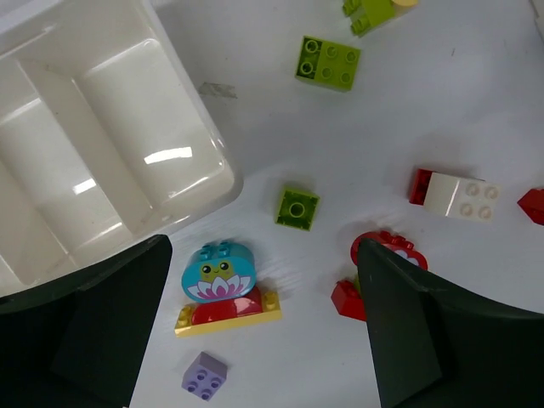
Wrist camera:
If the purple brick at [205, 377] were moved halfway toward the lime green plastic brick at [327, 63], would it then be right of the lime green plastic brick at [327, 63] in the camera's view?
no
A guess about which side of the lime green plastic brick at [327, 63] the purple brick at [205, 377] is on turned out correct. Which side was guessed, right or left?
left
